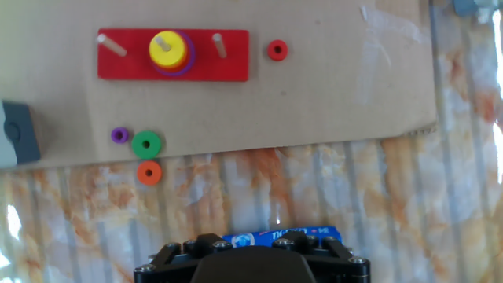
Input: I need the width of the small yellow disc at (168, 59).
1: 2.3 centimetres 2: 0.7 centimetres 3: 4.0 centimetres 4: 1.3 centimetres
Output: 3: 4.0 centimetres
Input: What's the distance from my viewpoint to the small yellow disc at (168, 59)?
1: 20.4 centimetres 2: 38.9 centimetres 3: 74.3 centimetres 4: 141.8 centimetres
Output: 2: 38.9 centimetres
